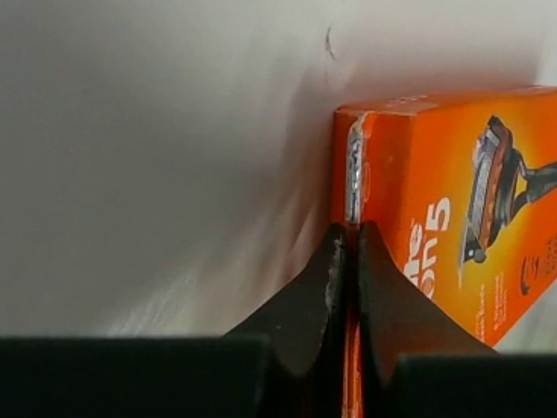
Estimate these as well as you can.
The point at (72, 129) lies at roughly 107 millimetres from the camera.
In terms of distance to the camera, between the point at (61, 313) and the point at (249, 199) the larger belongs to the point at (249, 199).
Of the point at (538, 22) and the point at (317, 285), the one nearer the lens is the point at (317, 285).
The camera sees the point at (128, 47) at a depth of 109 millimetres.
